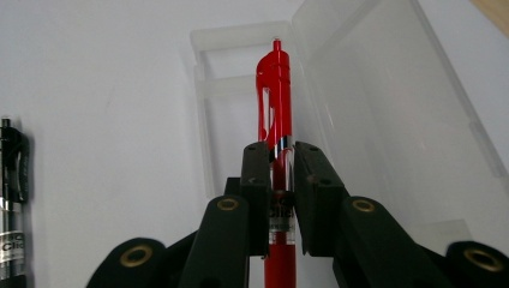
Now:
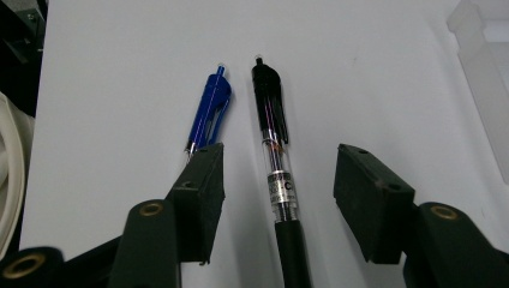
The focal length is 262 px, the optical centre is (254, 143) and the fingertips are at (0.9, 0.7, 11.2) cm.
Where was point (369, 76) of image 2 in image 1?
[118, 118]
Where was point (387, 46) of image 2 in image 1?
[139, 85]
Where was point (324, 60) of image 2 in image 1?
[79, 108]
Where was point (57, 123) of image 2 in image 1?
out of view
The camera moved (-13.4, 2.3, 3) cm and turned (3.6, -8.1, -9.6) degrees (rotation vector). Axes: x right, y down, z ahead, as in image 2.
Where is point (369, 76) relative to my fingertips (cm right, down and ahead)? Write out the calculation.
Same point in image 1: (118, 118)
Lens distortion: small
Without the rotation = (118, 118) rotated by (-3.6, 8.1, 9.6) degrees = (167, 118)
Parallax in x = 167 − 369 = -202 px
Pixels from centre = 167 − 254 = -87 px
Depth = (focal length × move right − pixels from centre × move ahead) ÷ parallax = (262 × (-13.4) − (-87) × 3) ÷ (-202) = (-3510.8 − (-261)) ÷ (-202) = -3249.8 ÷ (-202) = 16.1 cm
Right of the camera = (x − centre x) × depth ÷ focal length = (369 − 254) × 16.1 ÷ 262 = 7.1 cm
Down from the camera = (y − centre y) × depth ÷ focal length = (76 − 143) × 16.1 ÷ 262 = -4.1 cm
Offset = (right, down, depth) − fingertips = (7.1, -4.1, 16.1) − (0.9, 0.7, 11.2) = (6.2, -4.8, 4.9) cm
Would the fingertips close on that exact spot? no
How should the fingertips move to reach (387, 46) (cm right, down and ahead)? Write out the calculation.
Same point in image 1: (139, 85)
Lens distortion: small
Without the rotation = (139, 85) rotated by (-3.6, 8.1, 9.6) degrees = (191, 90)
Parallax in x = 191 − 387 = -196 px
Pixels from centre = 191 − 254 = -63 px
Depth = (focal length × move right − pixels from centre × move ahead) ÷ parallax = (262 × (-13.4) − (-63) × 3) ÷ (-196) = (-3510.8 − (-189)) ÷ (-196) = -3321.8 ÷ (-196) = 16.9 cm
Right of the camera ≈ 8.7 cm
Down from the camera ≈ -6.4 cm
Offset = (right, down, depth) − fingertips = (8.7, -6.4, 16.9) − (0.9, 0.7, 11.2) = (7.8, -7.1, 5.7) cm
Would the fingertips close on that exact spot? no
